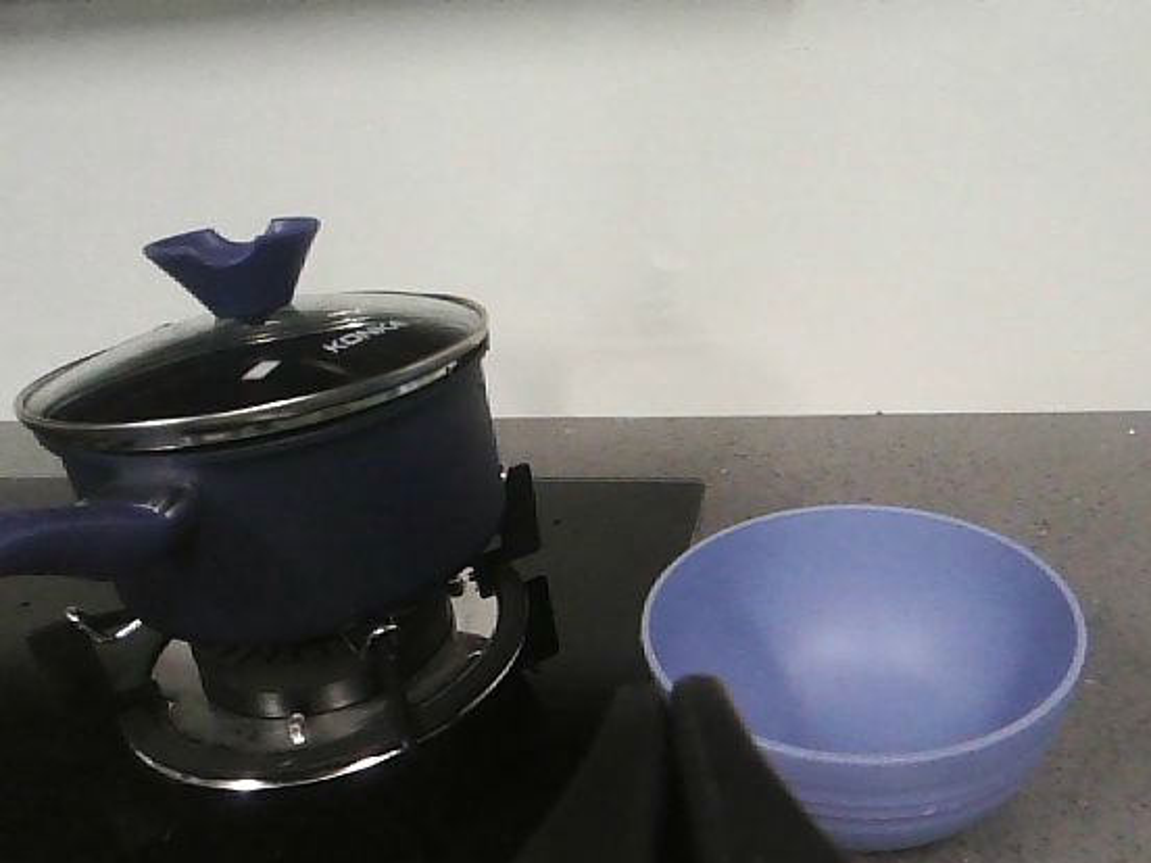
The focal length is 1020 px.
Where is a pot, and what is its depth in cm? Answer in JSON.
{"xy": [280, 459], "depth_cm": 34.5}
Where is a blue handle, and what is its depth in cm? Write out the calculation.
Pixel: (238, 280)
Edge pixels: (232, 242), (243, 320)
Span in the image = sqrt((243 - 232)^2 + (320 - 242)^2) = 79 px
Actual span ≈ 2.9 cm
Distance from the camera = focal length * actual span / span in the image = 1020 * 2.9 / 79 = 37.4 cm
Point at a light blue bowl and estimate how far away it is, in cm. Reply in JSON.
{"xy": [897, 647], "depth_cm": 42.6}
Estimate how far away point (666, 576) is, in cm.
38.5
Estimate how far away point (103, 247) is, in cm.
70.3
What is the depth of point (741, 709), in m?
0.404
